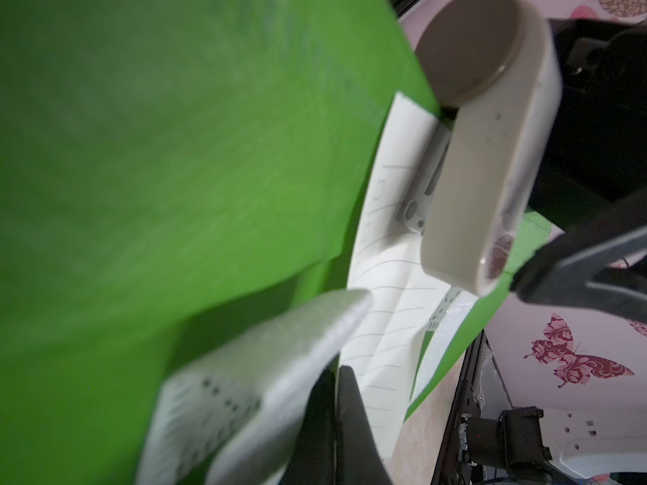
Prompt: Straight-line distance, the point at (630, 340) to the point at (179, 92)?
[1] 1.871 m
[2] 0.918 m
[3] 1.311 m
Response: 2

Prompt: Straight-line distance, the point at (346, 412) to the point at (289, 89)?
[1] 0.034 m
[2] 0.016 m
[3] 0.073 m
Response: 3

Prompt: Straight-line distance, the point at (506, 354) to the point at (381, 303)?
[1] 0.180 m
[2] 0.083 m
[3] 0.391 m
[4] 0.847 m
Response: 4

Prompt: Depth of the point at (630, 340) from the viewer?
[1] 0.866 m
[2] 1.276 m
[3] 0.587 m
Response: 3

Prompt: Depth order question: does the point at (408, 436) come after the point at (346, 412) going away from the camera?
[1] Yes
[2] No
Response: 1

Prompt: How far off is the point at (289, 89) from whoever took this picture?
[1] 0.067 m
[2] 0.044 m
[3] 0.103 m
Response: 2

